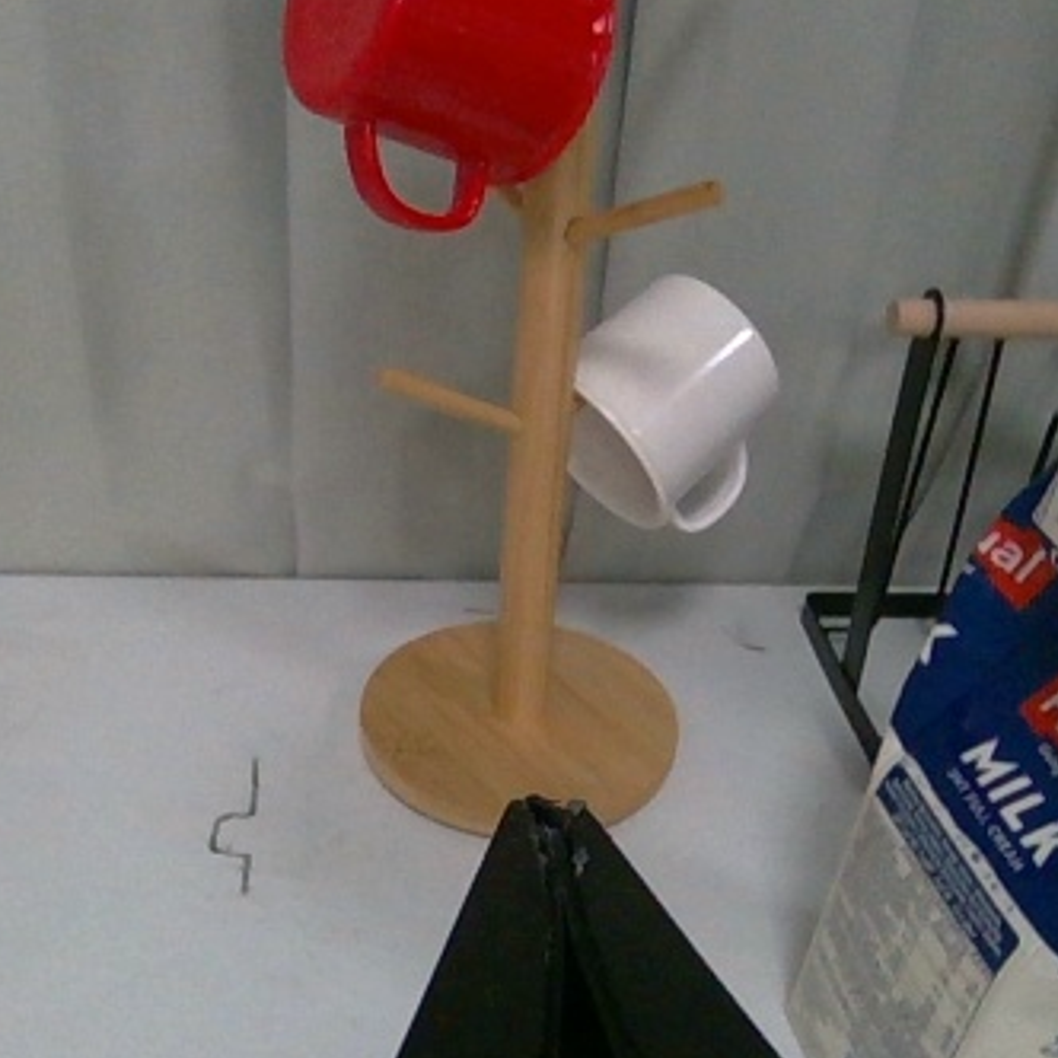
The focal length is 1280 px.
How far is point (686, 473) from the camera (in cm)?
44.4
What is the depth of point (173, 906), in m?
0.428
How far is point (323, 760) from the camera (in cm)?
49.4
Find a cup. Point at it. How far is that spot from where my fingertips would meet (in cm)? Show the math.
Where the fingertips would meet: at (518, 810), depth ~ 10.2 cm
Cup: at (673, 371), depth ~ 43.0 cm
Forward = object depth - fingertip depth = 43.0 - 10.2 = 32.8 cm
Right of the fingertips ~ 8.1 cm
Down from the fingertips ~ -7.9 cm
Total distance = sqrt(forward**2 + right**2 + down**2) = sqrt(32.8**2 + 8.1**2 + (-7.9)**2) = 34.7 cm
